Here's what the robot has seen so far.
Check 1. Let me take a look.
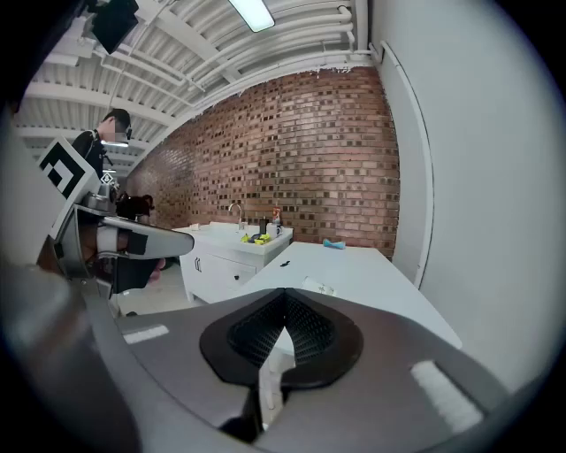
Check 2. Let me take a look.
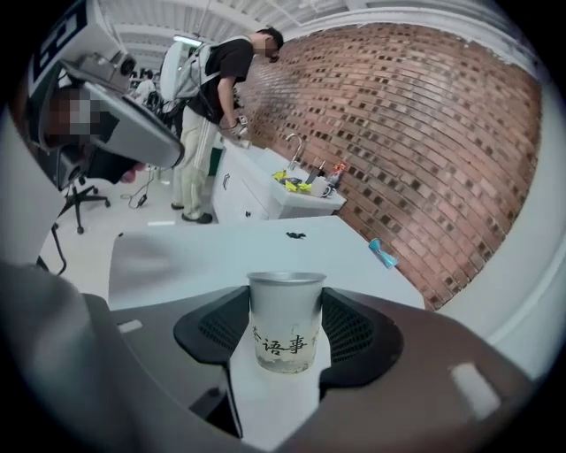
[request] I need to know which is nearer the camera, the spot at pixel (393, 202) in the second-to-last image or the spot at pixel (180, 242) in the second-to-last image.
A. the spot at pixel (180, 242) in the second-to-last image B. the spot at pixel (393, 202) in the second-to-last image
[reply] A
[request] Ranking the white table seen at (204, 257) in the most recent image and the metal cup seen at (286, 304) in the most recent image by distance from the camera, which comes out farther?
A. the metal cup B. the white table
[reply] B
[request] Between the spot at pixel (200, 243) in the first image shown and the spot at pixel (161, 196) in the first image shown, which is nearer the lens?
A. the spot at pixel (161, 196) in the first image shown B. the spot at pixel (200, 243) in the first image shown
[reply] B
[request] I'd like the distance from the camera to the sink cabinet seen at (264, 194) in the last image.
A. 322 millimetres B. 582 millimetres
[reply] B
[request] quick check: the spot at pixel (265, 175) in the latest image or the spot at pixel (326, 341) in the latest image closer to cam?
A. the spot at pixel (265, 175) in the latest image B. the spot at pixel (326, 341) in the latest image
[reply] B
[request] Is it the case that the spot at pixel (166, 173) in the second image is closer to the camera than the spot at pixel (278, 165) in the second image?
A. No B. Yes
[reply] A
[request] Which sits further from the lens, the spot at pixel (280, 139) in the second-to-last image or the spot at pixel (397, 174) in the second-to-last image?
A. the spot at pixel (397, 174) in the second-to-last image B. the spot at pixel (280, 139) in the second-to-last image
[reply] B
